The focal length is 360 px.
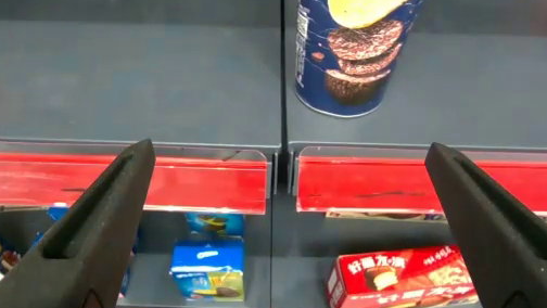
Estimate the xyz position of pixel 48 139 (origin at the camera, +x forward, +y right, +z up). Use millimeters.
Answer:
(238, -154, 10)

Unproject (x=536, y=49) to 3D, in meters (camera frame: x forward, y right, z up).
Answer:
(0.317, 0.235, 0.094)

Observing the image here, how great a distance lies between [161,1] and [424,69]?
0.839 ft

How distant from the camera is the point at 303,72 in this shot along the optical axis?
0.831 ft

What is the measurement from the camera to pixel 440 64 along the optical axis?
0.992 ft

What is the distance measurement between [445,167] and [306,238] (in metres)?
0.540

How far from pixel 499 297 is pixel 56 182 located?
257 millimetres

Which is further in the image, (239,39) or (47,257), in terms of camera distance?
(239,39)

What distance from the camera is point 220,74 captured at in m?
0.285

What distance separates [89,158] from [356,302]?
0.411m

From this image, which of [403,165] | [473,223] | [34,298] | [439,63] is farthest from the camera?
[439,63]

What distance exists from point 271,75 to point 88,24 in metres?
0.182

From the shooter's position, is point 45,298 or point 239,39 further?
point 239,39

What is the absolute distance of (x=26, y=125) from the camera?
0.246 meters

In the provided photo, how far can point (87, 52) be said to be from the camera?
0.975 feet

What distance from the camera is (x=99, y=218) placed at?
0.085m

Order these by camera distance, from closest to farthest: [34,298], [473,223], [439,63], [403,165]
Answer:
1. [34,298]
2. [473,223]
3. [403,165]
4. [439,63]

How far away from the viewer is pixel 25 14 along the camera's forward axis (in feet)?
1.092

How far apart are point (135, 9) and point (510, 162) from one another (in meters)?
0.345

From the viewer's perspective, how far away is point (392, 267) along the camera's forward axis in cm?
50.1

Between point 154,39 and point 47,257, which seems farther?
point 154,39

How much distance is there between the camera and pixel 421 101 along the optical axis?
276 mm

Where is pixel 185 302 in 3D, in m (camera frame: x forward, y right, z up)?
(0.542, -0.138, -0.233)
